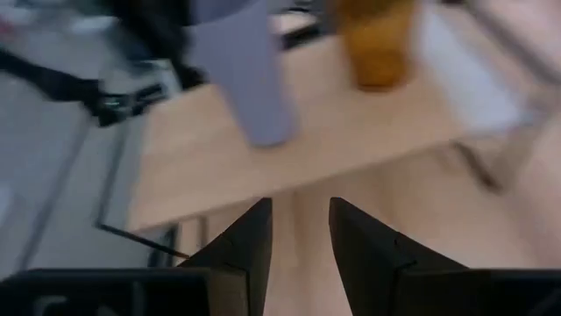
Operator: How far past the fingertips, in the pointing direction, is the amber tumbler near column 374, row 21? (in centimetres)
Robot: 15.4 cm
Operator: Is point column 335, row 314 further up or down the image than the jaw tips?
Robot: down
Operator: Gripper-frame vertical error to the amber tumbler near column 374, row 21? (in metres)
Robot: up: 0.080 m
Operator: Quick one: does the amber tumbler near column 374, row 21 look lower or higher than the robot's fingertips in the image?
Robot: higher
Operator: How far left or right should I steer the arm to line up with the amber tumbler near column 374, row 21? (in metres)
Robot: right: 0.066 m
